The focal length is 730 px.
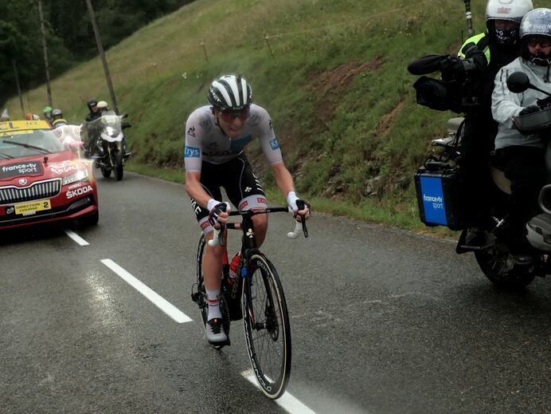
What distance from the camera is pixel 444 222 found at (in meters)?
6.03

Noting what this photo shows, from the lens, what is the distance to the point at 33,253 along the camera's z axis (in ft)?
33.4

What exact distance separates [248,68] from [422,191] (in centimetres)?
1822

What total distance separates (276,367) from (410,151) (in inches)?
322

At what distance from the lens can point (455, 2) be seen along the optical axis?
1747 cm

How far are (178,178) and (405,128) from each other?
7.54 metres

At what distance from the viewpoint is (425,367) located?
4779mm

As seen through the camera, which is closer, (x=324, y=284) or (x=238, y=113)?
(x=238, y=113)

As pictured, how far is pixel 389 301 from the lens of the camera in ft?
20.7

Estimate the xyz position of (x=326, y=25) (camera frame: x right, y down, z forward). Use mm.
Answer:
(1652, -5930, 23818)

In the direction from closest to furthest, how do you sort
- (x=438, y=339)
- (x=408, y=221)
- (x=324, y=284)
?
(x=438, y=339)
(x=324, y=284)
(x=408, y=221)

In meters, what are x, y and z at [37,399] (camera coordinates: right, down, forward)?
(-1.58, 1.28, 4.87)

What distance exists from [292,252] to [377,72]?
8370mm

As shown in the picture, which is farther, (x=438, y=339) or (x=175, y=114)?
(x=175, y=114)

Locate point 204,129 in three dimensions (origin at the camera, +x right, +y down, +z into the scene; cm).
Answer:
(-49, -54, 506)

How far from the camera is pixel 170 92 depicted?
31.5 metres

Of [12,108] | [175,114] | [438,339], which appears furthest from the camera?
[12,108]

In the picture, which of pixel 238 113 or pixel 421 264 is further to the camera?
pixel 421 264

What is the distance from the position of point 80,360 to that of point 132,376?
0.64 meters

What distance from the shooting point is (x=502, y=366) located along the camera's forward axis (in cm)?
464

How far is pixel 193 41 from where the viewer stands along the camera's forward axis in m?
49.6

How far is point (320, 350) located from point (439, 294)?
1526 millimetres

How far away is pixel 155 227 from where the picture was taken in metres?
11.4
